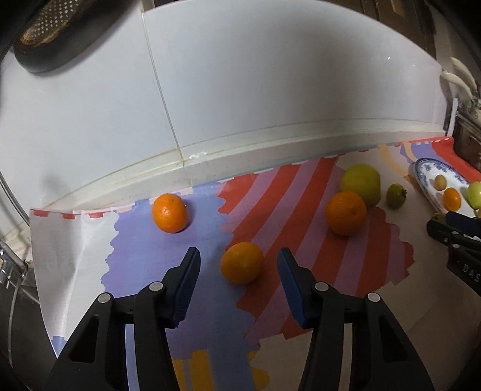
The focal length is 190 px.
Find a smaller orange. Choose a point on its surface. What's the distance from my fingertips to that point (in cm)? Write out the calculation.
Where the fingertips would meet: at (238, 252), depth ≈ 13.1 cm
Smaller orange: at (169, 210), depth ≈ 17.3 cm
Ahead = object depth - fingertip depth = 17.3 - 13.1 = 4.2 cm
Right of the fingertips ≈ -6.8 cm
Down from the fingertips ≈ -2.8 cm
Straight-line distance = √(ahead² + right² + down²) = √(4.2² + (-6.8)² + (-2.8)²) = 8.5 cm
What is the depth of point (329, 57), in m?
0.158
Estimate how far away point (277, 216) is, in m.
0.189
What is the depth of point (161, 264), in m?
0.165
